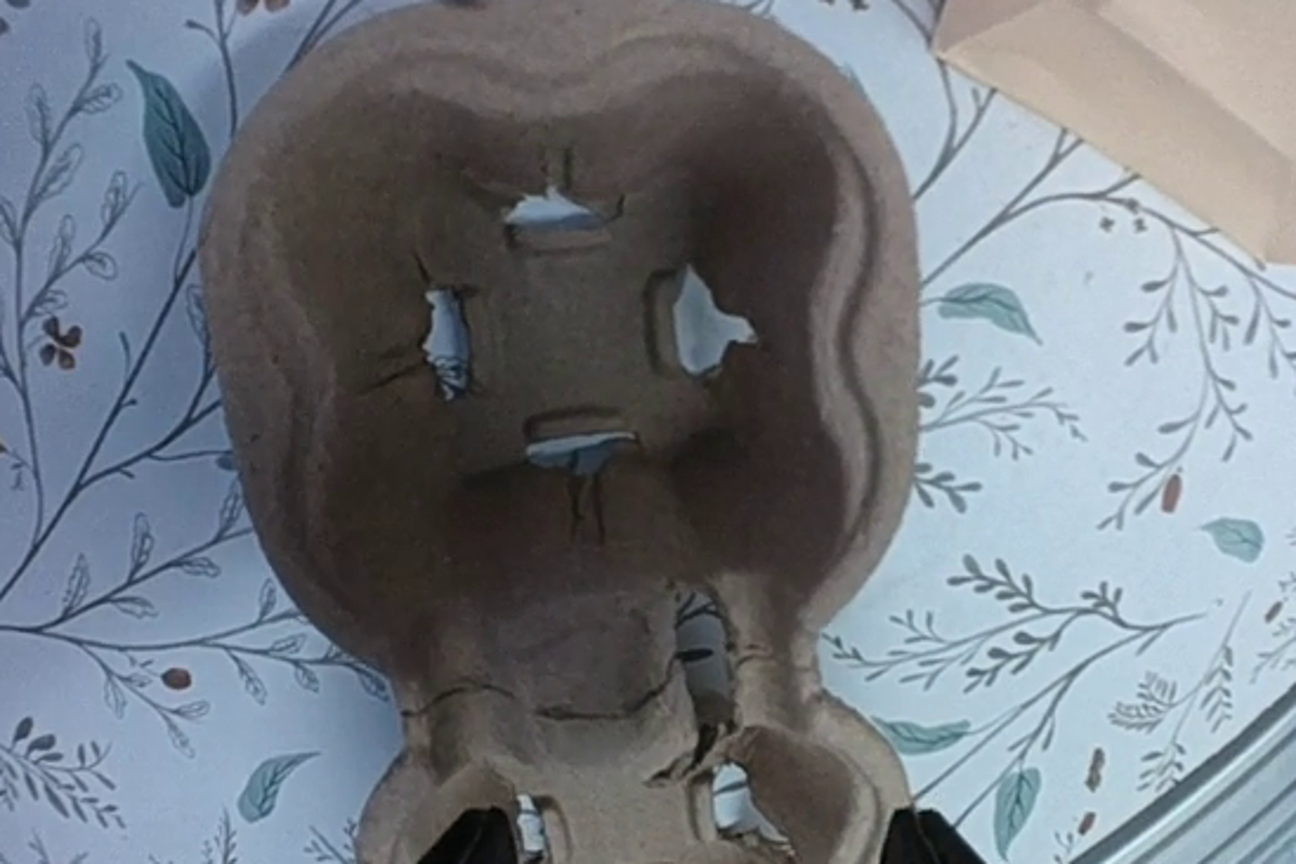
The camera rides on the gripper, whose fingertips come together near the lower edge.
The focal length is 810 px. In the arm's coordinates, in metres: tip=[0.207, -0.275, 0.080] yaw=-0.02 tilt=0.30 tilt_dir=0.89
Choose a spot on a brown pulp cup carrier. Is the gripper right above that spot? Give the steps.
Brown pulp cup carrier: at (508, 605)
Spot straight below the gripper: (662, 712)
Gap right in the image ≈ -0.023 m
Gap up in the image ≈ 0.019 m
Image right, in the arm's axes = (cos(yaw), sin(yaw)) = (cos(-0.02), sin(-0.02)) = (1.000, -0.020)
Image up, in the arm's axes = (-sin(yaw), cos(yaw)) = (0.020, 1.000)
Move = gap right × image right + gap up × image up = -0.023 × (1.000, -0.020) + 0.019 × (0.020, 1.000) = (-0.023, 0.019) m
Goal = tip + move = (0.207, -0.275) + (-0.023, 0.019) = (0.184, -0.256) m
Distance to move = √((-0.023)² + 0.019²) = 0.030 m
Lined up (within 0.02 m)? 0.030 ≥ 0.02, so no
